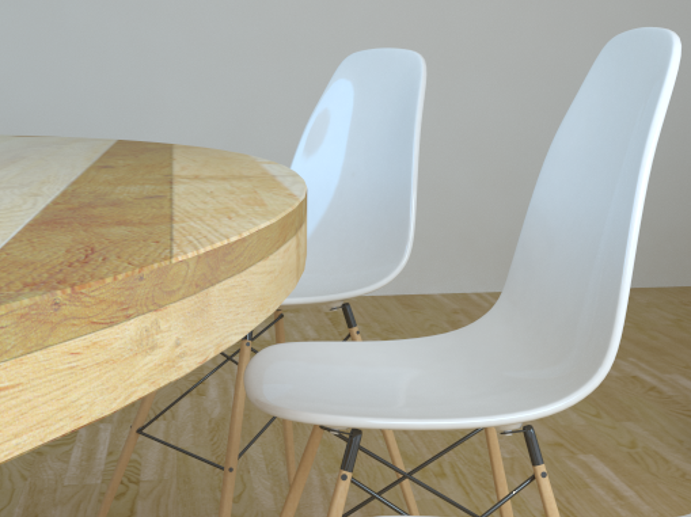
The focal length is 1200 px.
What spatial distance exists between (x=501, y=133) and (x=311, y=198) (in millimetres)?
2530

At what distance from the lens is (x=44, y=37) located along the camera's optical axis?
4.52 meters

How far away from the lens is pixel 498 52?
15.6 feet

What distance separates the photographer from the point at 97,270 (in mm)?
624

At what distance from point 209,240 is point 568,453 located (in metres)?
2.13

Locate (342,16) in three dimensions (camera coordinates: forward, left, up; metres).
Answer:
(4.66, 0.01, 0.94)

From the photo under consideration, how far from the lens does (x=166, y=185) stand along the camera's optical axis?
3.80 ft

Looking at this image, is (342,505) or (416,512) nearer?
(342,505)

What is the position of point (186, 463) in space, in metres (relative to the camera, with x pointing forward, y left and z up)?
(2.72, 0.34, -0.44)

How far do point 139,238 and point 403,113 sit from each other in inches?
60.0

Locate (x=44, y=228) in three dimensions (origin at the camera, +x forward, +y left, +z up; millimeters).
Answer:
(805, 195, 21)

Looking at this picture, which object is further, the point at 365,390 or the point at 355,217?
the point at 355,217

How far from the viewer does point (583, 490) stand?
2.50 meters

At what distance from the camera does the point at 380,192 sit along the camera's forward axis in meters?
2.26

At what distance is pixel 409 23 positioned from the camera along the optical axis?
15.4ft

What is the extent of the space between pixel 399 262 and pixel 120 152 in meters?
0.60

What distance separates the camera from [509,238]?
4876mm

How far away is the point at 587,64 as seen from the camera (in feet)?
15.8

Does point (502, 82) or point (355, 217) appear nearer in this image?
point (355, 217)

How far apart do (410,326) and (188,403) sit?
1179 millimetres

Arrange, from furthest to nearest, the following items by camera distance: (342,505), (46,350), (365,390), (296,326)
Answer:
(296,326)
(365,390)
(342,505)
(46,350)

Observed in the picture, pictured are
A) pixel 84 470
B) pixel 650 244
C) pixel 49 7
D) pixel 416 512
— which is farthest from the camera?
pixel 650 244

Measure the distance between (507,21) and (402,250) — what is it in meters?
2.82
